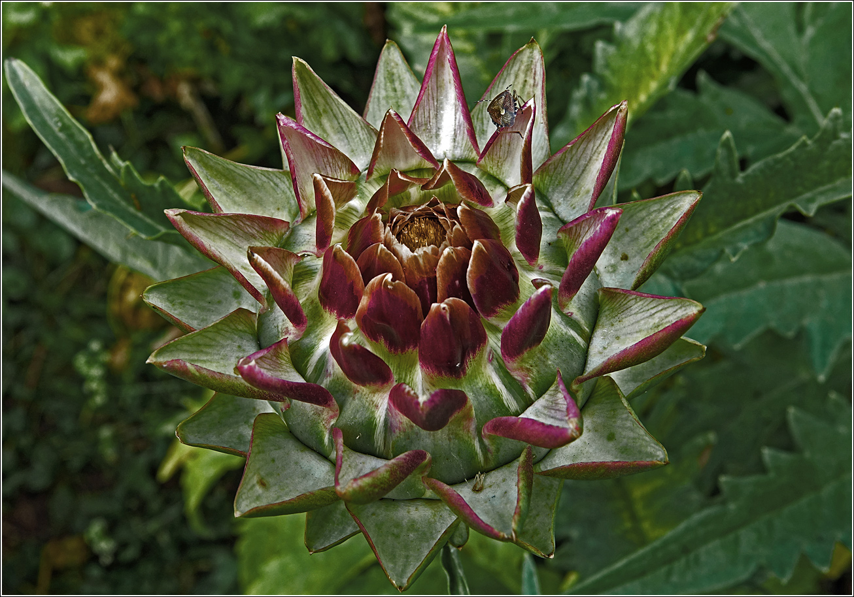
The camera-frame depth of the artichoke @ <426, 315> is 27.6 cm.
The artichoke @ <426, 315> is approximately 13.7 cm in width.
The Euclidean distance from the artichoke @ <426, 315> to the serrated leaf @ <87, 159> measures 13.4 cm.
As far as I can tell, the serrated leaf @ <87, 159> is 35.1 cm from the camera.
